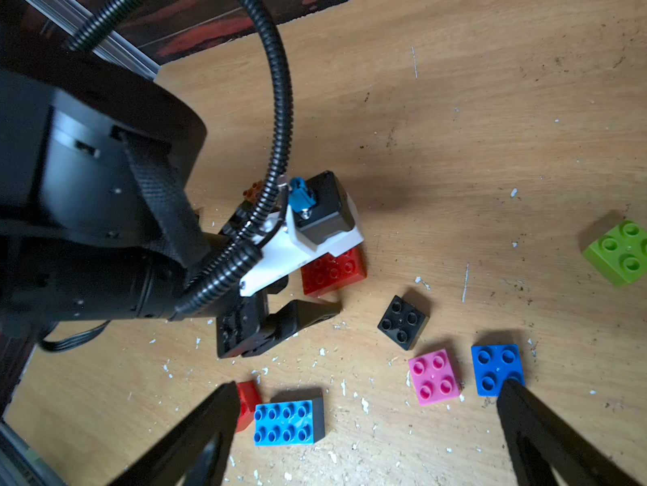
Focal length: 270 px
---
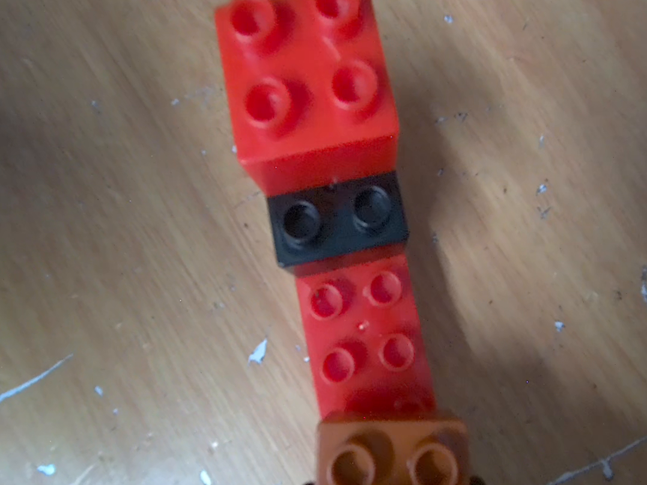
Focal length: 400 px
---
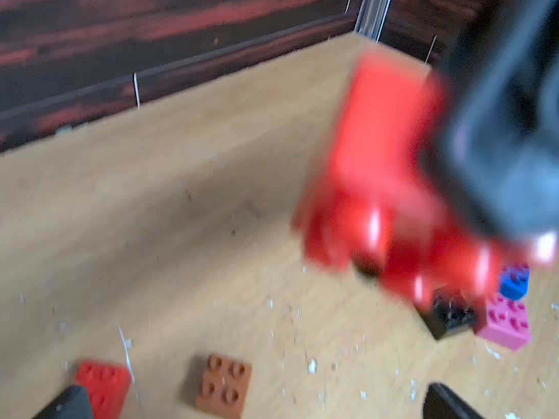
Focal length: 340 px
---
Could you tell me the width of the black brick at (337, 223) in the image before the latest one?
About 1.6 cm.
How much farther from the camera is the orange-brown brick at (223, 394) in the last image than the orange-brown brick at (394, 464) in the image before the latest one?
14.7 cm.
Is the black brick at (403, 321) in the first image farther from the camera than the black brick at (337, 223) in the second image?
Yes.
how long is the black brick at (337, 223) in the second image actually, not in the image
About 3.0 cm.
